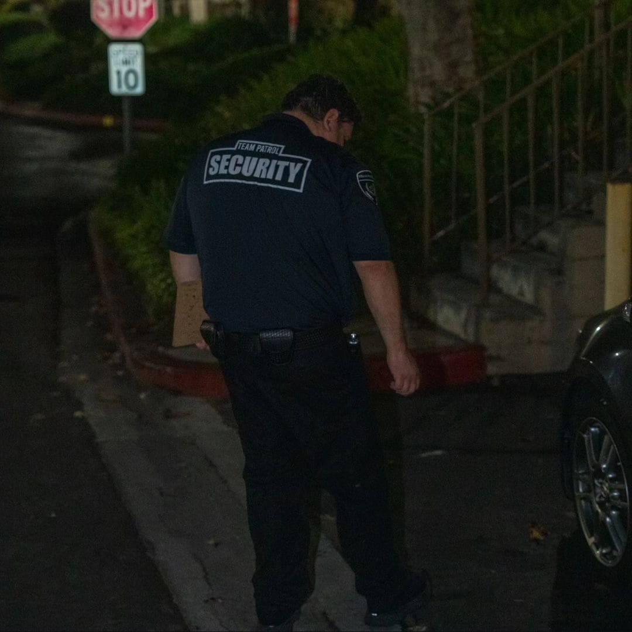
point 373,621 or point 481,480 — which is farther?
point 481,480

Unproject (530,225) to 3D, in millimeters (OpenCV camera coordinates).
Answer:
(1372, -582, 8898)

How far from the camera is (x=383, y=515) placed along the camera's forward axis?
455 centimetres

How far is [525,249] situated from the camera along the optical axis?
29.3 feet

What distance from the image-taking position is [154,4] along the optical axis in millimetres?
16078

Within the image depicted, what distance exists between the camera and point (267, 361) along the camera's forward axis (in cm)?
435

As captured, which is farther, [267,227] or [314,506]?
[314,506]

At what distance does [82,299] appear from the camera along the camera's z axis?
11078 mm

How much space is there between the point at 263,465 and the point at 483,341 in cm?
377

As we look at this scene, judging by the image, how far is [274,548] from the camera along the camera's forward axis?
4.54m

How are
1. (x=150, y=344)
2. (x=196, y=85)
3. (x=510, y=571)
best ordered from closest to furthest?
(x=510, y=571) < (x=150, y=344) < (x=196, y=85)

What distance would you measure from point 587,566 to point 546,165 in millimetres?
4237

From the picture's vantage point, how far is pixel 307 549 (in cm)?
464

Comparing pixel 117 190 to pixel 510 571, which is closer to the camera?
pixel 510 571

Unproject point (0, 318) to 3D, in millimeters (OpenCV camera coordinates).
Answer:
(-2334, 19, 10281)

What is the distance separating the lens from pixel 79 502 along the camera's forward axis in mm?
6047

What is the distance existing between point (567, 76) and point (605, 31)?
1.36ft

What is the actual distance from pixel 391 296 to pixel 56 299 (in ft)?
23.7

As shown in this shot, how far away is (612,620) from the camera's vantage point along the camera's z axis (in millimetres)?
4812

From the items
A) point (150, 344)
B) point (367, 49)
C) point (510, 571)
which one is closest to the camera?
point (510, 571)

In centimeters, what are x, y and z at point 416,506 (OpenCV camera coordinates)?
(43, 82, 597)

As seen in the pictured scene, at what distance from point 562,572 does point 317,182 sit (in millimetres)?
1936

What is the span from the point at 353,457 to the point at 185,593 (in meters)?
1.02
